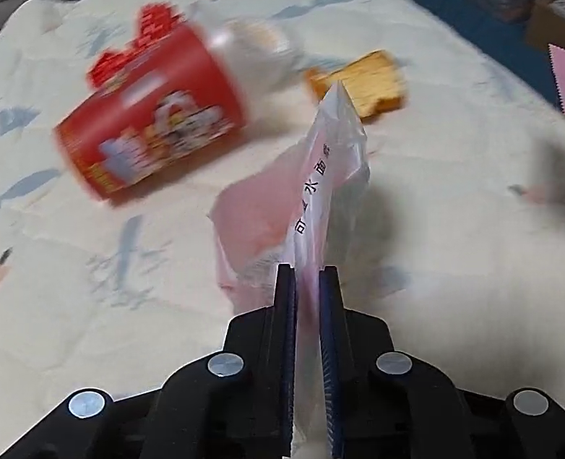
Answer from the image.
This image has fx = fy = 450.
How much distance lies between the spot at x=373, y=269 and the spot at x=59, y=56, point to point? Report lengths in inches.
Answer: 14.3 in.
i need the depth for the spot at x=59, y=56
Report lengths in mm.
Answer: 379 mm.
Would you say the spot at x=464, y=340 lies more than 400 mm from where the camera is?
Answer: No.
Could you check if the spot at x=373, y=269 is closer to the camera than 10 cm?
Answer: No.
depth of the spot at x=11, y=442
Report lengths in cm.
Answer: 18.7 cm.
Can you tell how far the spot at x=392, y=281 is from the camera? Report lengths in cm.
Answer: 22.4 cm.
